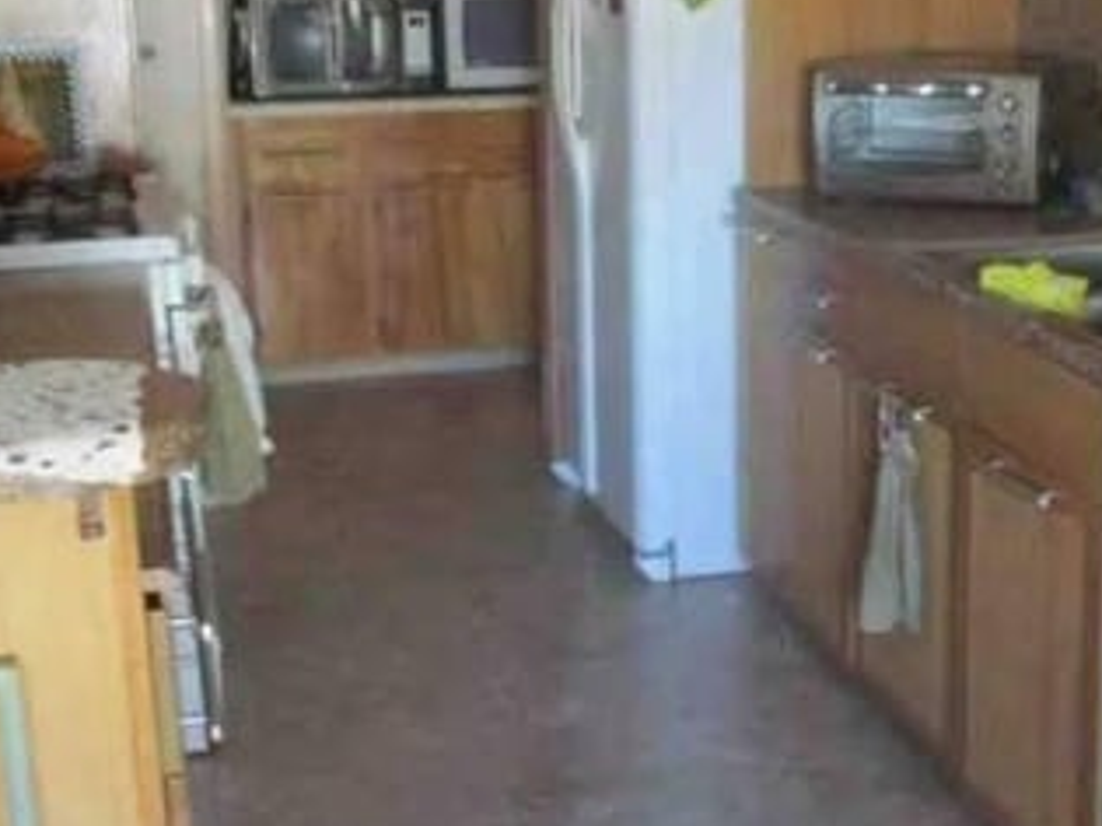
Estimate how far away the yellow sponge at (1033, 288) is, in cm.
280.3
